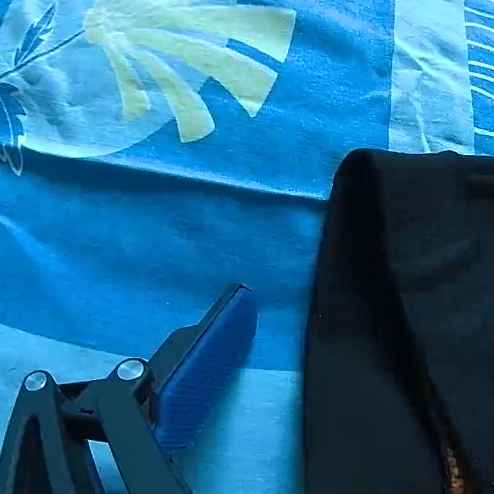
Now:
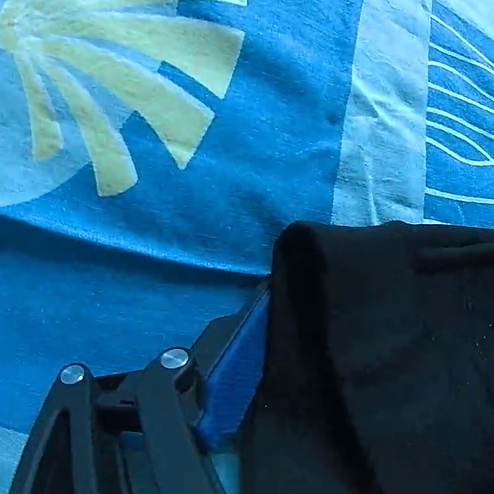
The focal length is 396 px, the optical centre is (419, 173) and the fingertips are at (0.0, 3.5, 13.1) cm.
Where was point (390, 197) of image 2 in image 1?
[440, 136]
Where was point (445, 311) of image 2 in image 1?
out of view
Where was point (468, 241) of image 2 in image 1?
out of view
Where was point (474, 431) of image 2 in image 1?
out of view
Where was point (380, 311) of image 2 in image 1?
[435, 226]
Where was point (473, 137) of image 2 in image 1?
out of view
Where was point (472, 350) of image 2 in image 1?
out of view
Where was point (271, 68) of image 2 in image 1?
[322, 36]
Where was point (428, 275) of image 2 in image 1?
[480, 199]
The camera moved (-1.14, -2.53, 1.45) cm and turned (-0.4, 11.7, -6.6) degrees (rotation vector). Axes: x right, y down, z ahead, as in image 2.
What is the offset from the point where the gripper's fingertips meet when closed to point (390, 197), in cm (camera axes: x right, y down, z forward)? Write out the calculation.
In image 1: (440, 136)
Lens distortion: small
Without the rotation = (440, 136) rotated by (0.4, -11.7, 6.6) degrees = (363, 131)
Parallax in y = 131 - 197 = -66 px
Pixels from centre = 131 - 173 = -42 px
Depth = (focal length * move down - pixels from centre * move ahead) / parallax = (396 * (-2.53) - (-42) * 1.45) / (-66) = (-1001.88 - (-60.9)) / (-66) = -940.98 / (-66) = 14.3 cm
Right of the camera = (x - centre x) * depth / focal length = (390 - 419) * 14.3 / 396 = -1.0 cm
Down from the camera = (y - centre y) * depth / focal length = (197 - 173) * 14.3 / 396 = 0.9 cm
From the fingertips = (right, down, depth) - fingertips = (-1.0, 0.9, 14.3) - (0.0, 3.5, 13.1) = (-1.0, -2.6, 1.2) cm
Is that point where the fingertips would close? no
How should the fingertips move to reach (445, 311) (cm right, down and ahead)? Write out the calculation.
In image 1: out of view, so can't triangulate
Estimated depth ≈ 13.8 cm
Right of the camera ≈ 0.9 cm
Down from the camera ≈ 5.0 cm
From the fingertips = (right, down, depth) - fingertips = (0.9, 5.0, 13.8) - (0.0, 3.5, 13.1) = (0.9, 1.5, 0.7) cm
Is that point where the fingertips would close? maybe
